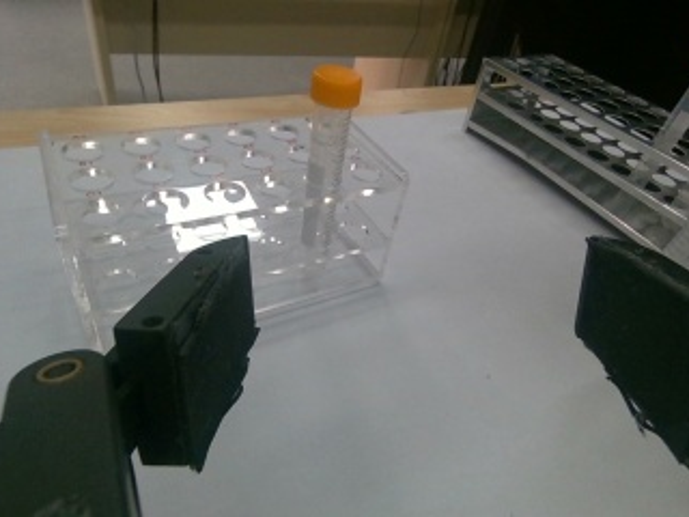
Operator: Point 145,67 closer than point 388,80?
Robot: yes
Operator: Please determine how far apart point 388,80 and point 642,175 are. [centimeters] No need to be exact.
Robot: 190
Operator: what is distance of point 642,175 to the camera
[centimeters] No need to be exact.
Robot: 35
